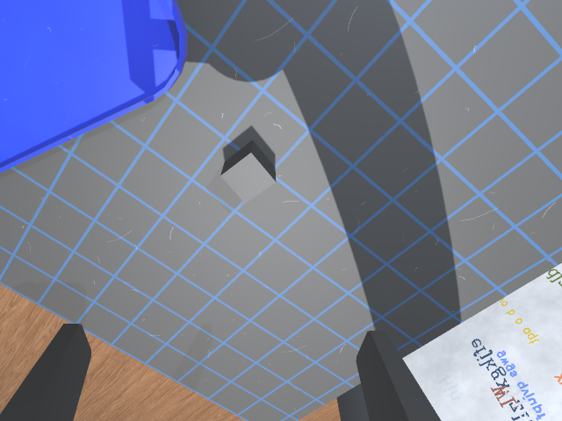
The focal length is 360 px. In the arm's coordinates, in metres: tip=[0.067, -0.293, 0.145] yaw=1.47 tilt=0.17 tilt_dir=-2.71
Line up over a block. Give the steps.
Block: at (248, 172)
Going straight down, the gripper lands at: (244, 188)
Error right in the picture ≈ 0.002 m
Error up in the picture ≈ 0.010 m
Picture right, in the arm's axes = (cos(yaw), sin(yaw)) = (cos(1.47), sin(1.47)) = (0.101, 0.995)
Picture up, in the arm's axes = (-sin(yaw), cos(yaw)) = (-0.995, 0.101)
Move = error right × picture right + error up × picture up = 0.002 × (0.101, 0.995) + 0.010 × (-0.995, 0.101) = (-0.010, 0.003) m
Goal = tip + move = (0.067, -0.293) + (-0.010, 0.003) = (0.057, -0.290) m
Length of the move = √((-0.010)² + 0.003²) = 0.010 m
Lined up to begin with (within 0.02 m)? 0.010 < 0.02, so yes
